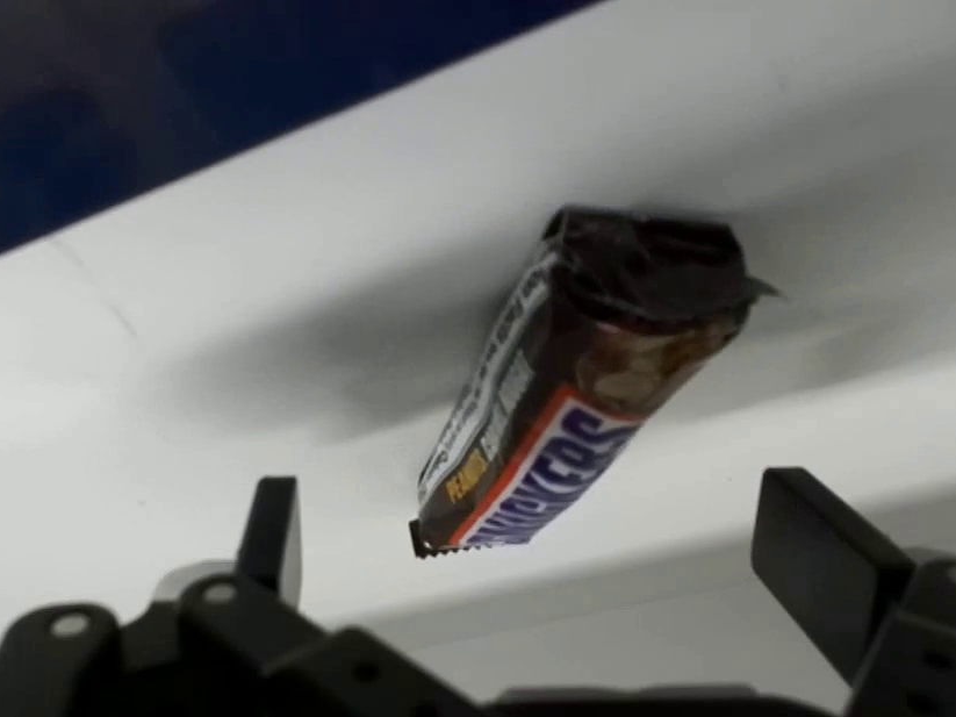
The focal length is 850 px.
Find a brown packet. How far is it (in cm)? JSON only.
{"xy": [582, 384], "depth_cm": 13.6}
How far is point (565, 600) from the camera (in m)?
0.354
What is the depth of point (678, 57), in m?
0.105
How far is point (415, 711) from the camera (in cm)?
8.4
